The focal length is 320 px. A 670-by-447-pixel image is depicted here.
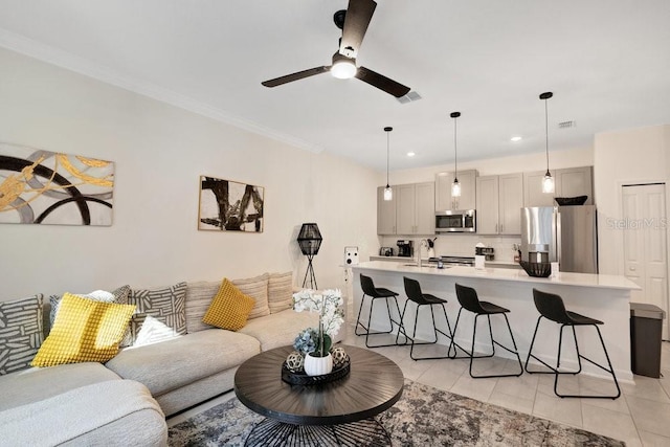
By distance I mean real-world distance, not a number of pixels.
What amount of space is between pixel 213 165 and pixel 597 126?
16.0 ft

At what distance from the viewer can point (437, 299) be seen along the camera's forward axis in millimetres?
3684

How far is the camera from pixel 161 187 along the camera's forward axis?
129 inches

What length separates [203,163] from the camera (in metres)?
3.65

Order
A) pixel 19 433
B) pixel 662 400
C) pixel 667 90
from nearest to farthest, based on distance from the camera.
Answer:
pixel 19 433 → pixel 662 400 → pixel 667 90

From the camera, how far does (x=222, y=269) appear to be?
3.81 metres

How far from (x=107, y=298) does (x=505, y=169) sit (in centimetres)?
589

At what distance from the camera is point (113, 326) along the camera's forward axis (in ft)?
7.95

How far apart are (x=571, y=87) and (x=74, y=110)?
180 inches

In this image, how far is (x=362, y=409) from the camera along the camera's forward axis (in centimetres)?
164

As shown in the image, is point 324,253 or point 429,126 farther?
point 324,253

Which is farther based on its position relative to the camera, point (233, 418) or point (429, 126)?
point (429, 126)

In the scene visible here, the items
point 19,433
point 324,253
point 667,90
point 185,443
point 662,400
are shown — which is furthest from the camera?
point 324,253

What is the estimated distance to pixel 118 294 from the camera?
2709 millimetres

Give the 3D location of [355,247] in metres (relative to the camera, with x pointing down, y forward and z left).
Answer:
(0.45, 5.98, -0.39)

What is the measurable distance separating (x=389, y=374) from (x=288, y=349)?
843 millimetres

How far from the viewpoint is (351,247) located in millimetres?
5926

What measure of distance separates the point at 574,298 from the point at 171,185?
435 cm

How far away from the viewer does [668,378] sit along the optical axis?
302cm

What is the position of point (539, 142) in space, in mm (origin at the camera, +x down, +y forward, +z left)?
(-1213, 4762, -3080)

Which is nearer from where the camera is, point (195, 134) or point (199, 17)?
point (199, 17)

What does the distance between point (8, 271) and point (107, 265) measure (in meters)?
0.63

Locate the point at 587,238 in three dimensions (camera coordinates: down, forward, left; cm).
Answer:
(20, 432, -345)
